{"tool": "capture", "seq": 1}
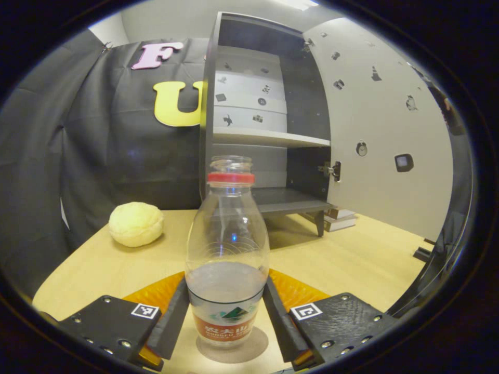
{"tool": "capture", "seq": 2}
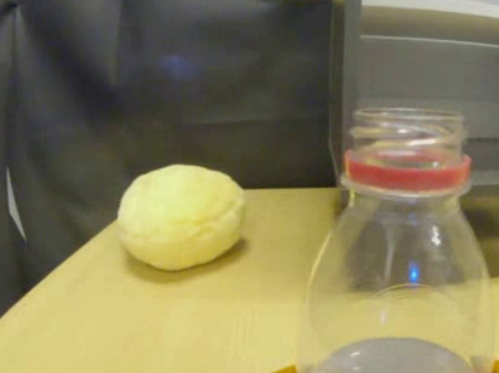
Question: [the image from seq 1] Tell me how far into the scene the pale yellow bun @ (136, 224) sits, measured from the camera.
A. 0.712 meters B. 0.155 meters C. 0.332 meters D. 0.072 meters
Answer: C

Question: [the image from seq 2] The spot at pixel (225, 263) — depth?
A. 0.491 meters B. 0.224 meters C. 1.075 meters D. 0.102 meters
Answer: A

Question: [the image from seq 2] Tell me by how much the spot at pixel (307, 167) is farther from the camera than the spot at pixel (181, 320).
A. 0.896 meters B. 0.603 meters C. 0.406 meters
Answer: C

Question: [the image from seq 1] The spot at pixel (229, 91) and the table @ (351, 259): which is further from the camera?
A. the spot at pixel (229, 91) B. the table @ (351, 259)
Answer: A

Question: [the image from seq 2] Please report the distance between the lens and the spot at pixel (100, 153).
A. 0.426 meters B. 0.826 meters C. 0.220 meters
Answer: B

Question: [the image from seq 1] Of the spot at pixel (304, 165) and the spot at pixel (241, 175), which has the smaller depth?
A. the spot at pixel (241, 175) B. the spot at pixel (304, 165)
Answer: A

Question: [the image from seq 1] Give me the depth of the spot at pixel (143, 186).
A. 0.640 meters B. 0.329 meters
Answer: A

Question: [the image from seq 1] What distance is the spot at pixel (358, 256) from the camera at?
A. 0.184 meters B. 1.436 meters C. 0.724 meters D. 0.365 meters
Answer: D

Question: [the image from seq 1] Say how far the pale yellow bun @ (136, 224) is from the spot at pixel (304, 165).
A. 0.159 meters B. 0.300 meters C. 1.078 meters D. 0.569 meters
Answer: D

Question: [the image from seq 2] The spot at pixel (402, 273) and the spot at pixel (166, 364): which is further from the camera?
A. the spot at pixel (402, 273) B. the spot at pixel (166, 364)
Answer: B

